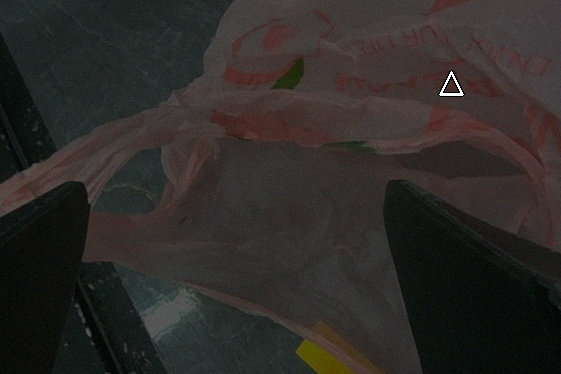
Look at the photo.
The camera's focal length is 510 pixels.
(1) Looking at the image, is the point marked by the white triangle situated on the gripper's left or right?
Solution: Right.
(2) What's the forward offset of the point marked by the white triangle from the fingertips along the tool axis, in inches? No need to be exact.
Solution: 3 inches.
